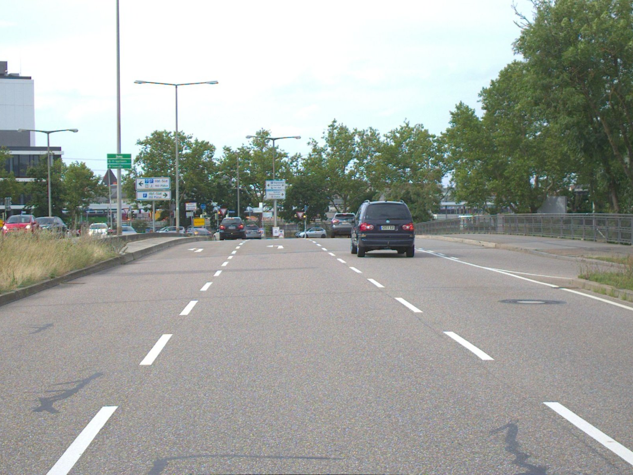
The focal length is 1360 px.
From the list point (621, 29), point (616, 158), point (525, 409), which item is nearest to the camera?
point (525, 409)

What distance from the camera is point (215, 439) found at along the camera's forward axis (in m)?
8.92

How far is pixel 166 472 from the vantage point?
25.4 ft

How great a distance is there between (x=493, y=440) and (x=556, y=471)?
111 cm

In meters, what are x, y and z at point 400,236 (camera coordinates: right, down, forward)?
(2.50, -0.02, 40.36)

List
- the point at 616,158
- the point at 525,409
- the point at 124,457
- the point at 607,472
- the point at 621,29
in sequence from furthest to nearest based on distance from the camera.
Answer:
the point at 616,158 → the point at 621,29 → the point at 525,409 → the point at 124,457 → the point at 607,472

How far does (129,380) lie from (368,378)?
2.13 m

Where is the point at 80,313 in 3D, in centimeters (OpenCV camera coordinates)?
(-359, 115, 2053)

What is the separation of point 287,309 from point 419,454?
11.9 meters

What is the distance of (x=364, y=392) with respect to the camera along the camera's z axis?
1120 centimetres

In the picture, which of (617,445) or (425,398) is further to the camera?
(425,398)

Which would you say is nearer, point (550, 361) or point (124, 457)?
point (124, 457)

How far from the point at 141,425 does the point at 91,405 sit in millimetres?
1131

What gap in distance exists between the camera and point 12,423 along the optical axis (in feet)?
31.6

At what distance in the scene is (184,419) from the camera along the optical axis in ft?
31.9

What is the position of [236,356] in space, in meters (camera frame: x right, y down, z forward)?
(-0.82, 1.22, 13.96)

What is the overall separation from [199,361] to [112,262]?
2301 cm

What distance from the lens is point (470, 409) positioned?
33.4ft

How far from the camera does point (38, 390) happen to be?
11512mm

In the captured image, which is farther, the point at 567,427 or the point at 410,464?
the point at 567,427

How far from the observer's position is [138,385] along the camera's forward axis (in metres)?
11.7

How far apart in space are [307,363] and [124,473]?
5.63 metres

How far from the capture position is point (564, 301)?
873 inches
